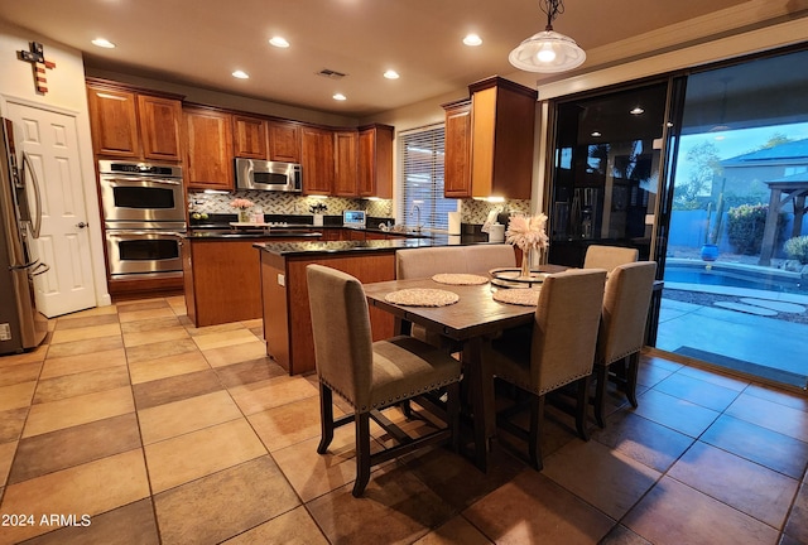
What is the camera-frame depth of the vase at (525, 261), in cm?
238.9
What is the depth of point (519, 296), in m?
1.980
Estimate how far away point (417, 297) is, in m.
1.917
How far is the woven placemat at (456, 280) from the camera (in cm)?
242.9
